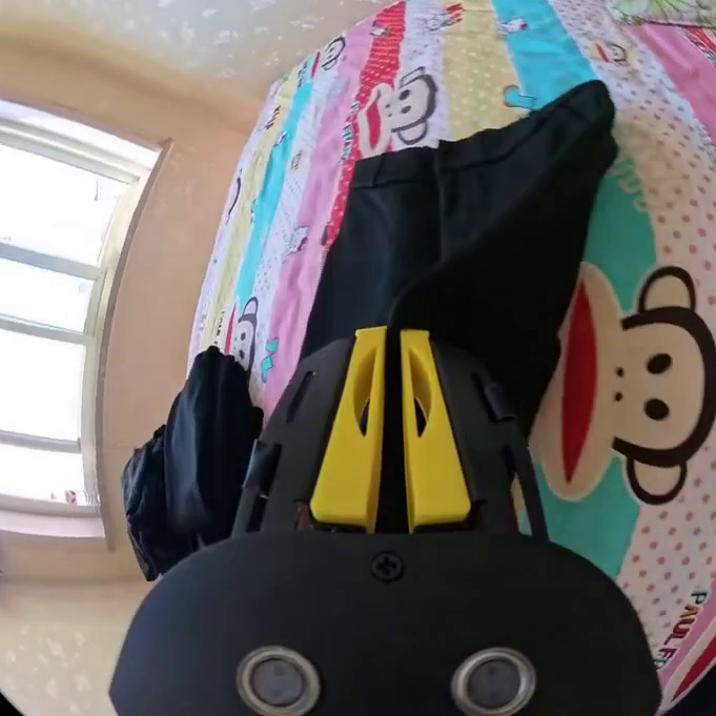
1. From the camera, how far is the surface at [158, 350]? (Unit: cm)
120 cm from the camera.
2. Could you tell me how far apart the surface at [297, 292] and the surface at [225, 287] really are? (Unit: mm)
That's roughly 374 mm.
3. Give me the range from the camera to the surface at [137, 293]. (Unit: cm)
Looks like 110 cm.
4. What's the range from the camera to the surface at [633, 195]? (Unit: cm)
I'd estimate 18 cm.
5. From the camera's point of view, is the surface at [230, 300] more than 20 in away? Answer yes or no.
yes
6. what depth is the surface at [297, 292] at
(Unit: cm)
The depth is 51 cm.
